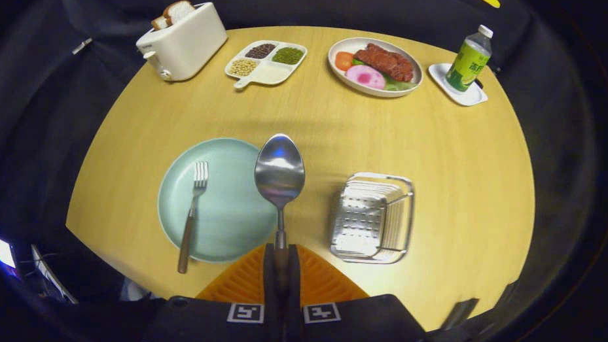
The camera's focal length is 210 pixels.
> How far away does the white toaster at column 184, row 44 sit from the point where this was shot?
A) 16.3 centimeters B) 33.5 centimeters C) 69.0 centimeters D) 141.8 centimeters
B)
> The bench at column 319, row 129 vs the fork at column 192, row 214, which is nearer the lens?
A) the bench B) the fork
B)
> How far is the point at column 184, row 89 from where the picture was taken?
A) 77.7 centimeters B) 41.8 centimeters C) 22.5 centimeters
B)
